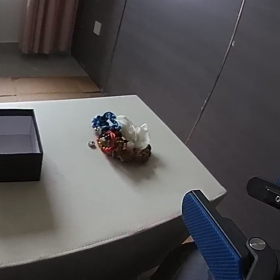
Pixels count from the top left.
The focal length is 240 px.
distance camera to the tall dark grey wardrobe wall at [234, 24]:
28.3 inches
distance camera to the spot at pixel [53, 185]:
13.5 inches
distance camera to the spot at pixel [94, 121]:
19.0 inches
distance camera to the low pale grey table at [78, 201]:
13.3 inches
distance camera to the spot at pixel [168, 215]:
14.4 inches
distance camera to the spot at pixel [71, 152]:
16.3 inches
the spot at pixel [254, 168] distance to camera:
29.3 inches
